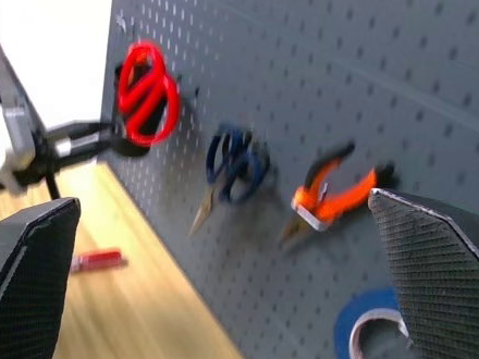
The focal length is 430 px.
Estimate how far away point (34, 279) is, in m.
0.075
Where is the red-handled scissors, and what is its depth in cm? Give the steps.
Position in the image: (139, 100)
Edge pixels: (118, 103), (176, 83)
Apparent size = √((176 − 118)² + (103 − 83)²) = 61 px
Physical size ≈ 7.5 cm
Depth = focal length × physical size / apparent size = 430 × 7.5 / 61 = 52.9 cm
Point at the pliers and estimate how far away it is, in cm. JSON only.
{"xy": [318, 209], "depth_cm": 37.4}
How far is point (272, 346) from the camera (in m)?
0.527
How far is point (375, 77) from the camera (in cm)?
34.8
